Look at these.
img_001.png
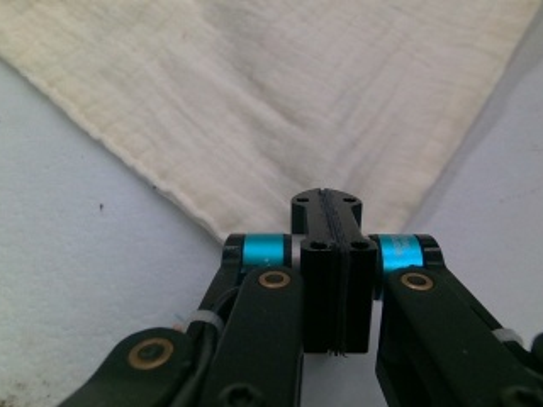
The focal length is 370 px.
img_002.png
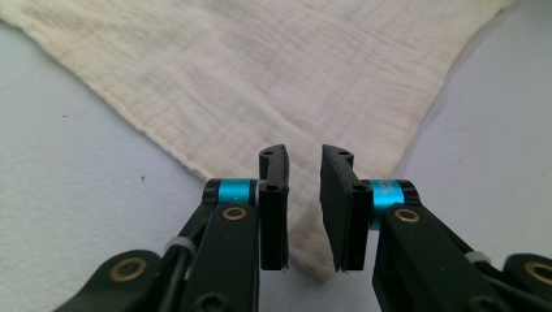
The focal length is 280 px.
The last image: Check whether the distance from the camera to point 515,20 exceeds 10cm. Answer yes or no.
Yes
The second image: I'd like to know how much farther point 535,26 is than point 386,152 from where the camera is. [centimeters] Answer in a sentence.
Relative to point 386,152, point 535,26 is further back by 5.7cm.
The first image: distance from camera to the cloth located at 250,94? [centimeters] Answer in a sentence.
The depth of the cloth located at 250,94 is 15.4cm.
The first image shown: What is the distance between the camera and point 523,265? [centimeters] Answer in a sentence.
From the lens, point 523,265 is about 12.1cm away.
